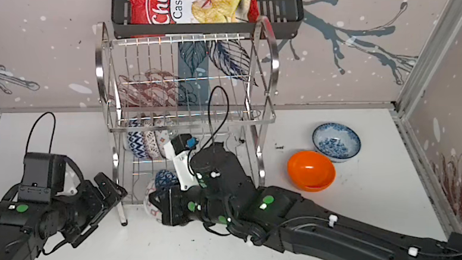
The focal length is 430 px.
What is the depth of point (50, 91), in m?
1.24
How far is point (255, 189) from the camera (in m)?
0.65
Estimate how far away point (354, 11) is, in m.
1.07
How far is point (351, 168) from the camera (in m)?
1.11
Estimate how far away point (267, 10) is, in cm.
97.6
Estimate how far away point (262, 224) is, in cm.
58.4
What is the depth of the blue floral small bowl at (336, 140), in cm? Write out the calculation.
Endpoints: (313, 127), (359, 153)
Real size ≈ 13.0 cm
Apparent size = √((359 − 313)² + (153 − 127)²) = 53 px
Depth = focal length × real size ÷ apparent size = 430 × 13.0 ÷ 53 = 105.5 cm
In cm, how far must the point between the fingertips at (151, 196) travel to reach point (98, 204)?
10.6
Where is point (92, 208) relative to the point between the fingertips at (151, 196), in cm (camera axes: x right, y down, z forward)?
-9.8, 1.4, -5.7
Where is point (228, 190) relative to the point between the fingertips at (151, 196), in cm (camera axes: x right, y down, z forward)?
12.0, -3.1, -18.4
